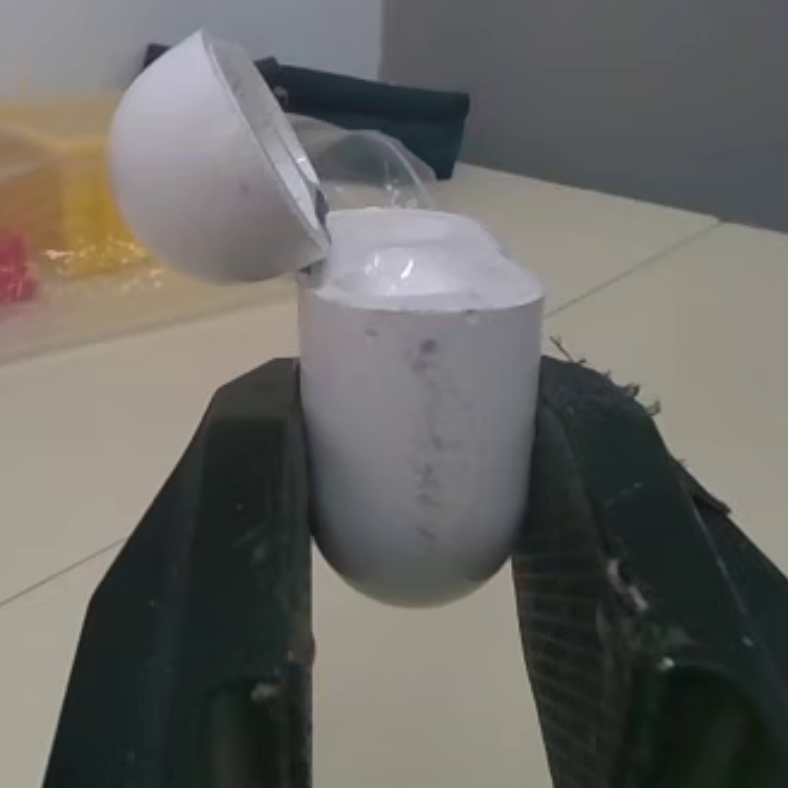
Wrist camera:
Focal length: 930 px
Question: If you pull the yellow box at (42, 150) toward the centre of the photo, on which side of it are you, right or left?
Answer: right

Question: Suppose the robot wants the lid at (217, 190) dead centre in its view. Should it rotate the camera left or right?
Answer: left

Question: Turn this picture through a full turn: is the yellow box at (42, 150) then on the right or left of it?
Answer: left

